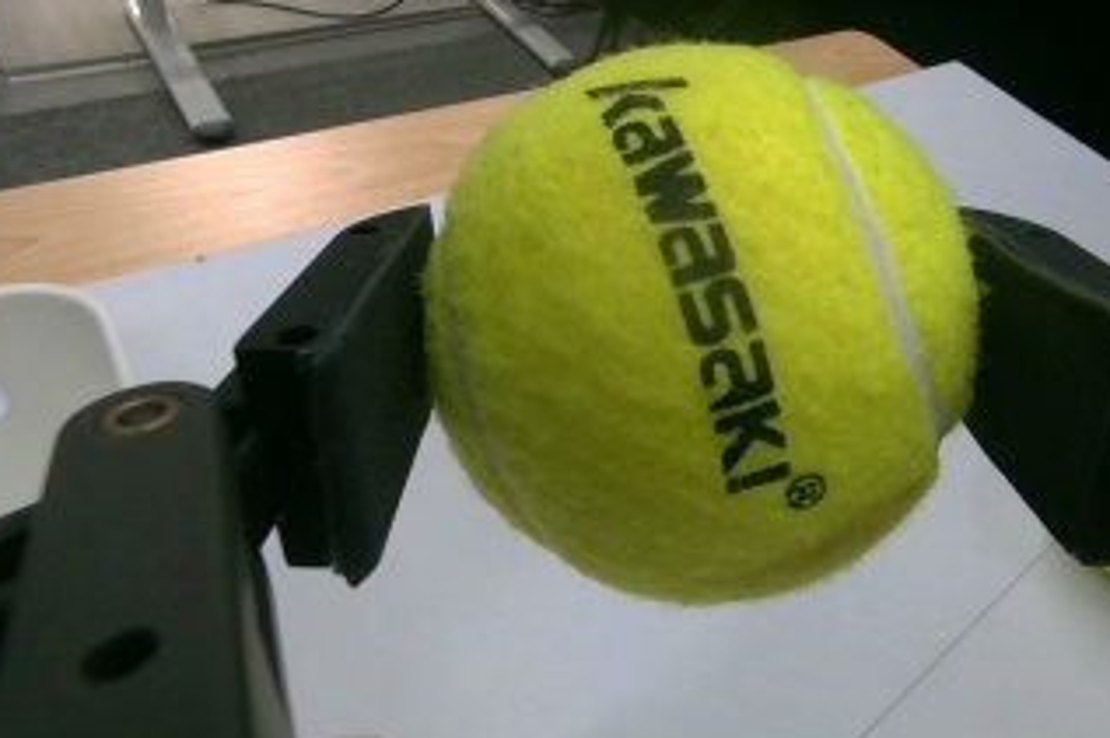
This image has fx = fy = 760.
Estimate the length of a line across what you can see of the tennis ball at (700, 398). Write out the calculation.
Real size: about 5.3 cm
Endpoints: (700, 47), (700, 603)
Apparent size = 603 - 47 = 556 px
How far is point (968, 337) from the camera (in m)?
0.076
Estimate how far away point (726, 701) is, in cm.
24.5
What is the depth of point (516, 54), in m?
1.943
